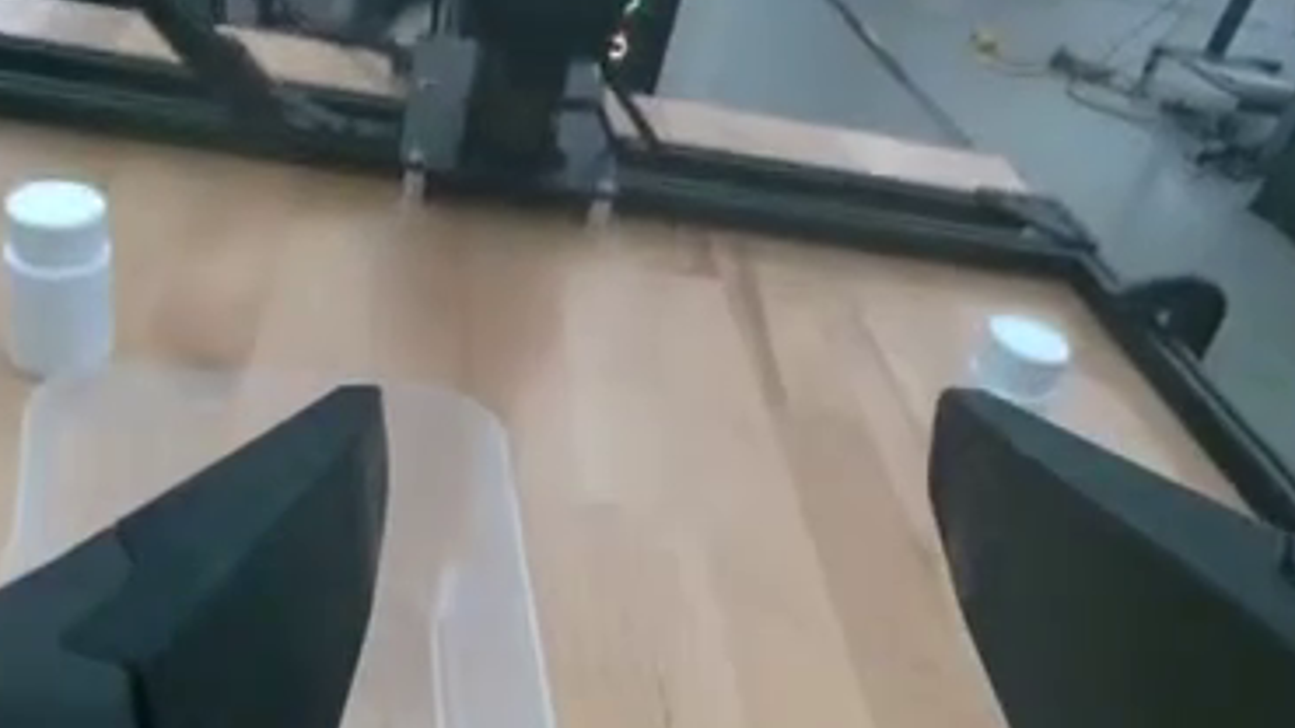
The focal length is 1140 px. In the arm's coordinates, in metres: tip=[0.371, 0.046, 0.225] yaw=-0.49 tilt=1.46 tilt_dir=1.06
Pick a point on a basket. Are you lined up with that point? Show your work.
Basket: pixel (477, 533)
Where the gripper would land if lowered straight down: below the picture
Gap right in the picture ≈ -0.004 m
Gap up in the picture ≈ 0.241 m
Picture right, in the arm's axes = (cos(yaw), sin(yaw)) = (cos(-0.49), sin(-0.49)) = (0.882, -0.471)
Picture up, in the arm's axes = (-sin(yaw), cos(yaw)) = (0.471, 0.882)
Move = gap right · picture right + gap up · picture up = -0.004 · (0.882, -0.471) + 0.241 · (0.471, 0.882) = (0.110, 0.214) m
Target = tip + move = (0.371, 0.046) + (0.110, 0.214) = (0.481, 0.260) m
Distance to move = √(0.110² + 0.214²) = 0.241 m
Lined up (within 0.02 m)? 0.241 ≥ 0.02, so no
